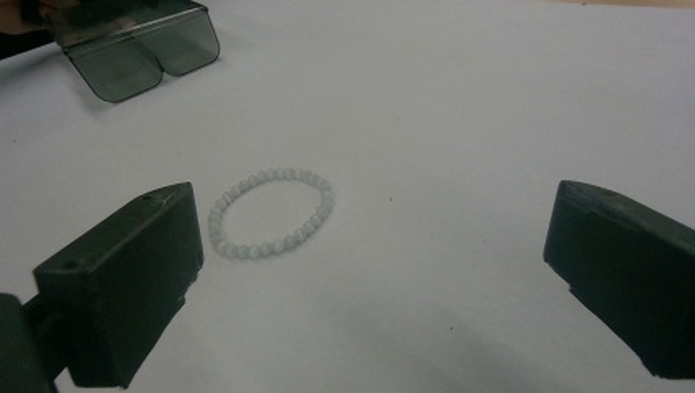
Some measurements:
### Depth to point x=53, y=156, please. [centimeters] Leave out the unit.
26.4

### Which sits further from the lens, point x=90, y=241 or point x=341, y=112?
point x=341, y=112

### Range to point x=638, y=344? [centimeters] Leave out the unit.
6.9

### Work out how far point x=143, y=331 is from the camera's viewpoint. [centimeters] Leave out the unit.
6.5

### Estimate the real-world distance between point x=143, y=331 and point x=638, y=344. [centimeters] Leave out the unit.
9.4

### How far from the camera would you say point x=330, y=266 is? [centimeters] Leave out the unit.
15.7

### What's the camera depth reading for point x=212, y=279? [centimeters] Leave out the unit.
16.1

